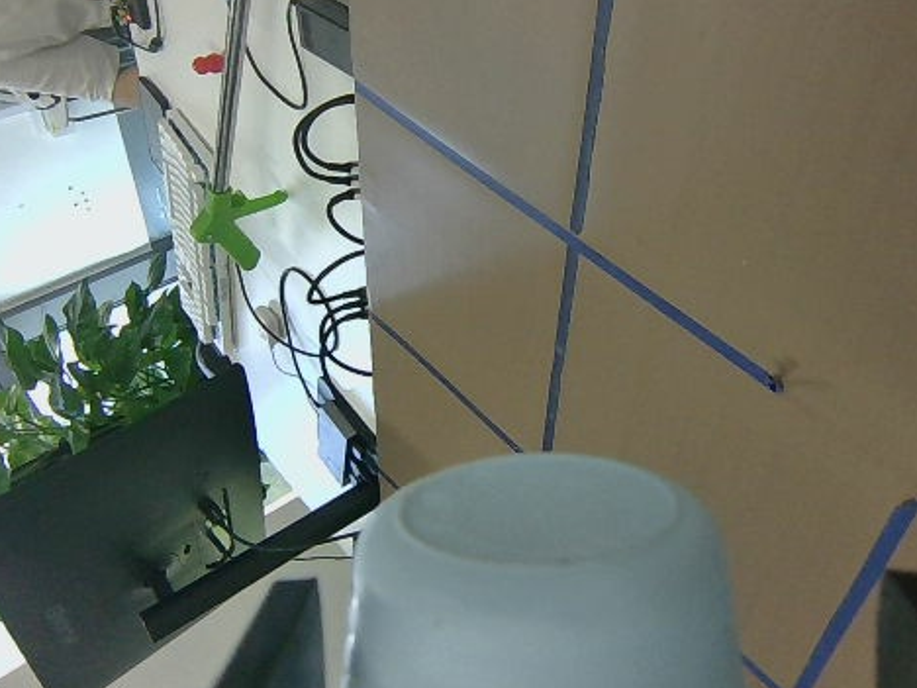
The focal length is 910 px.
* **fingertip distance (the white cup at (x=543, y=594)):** 45 millimeters.
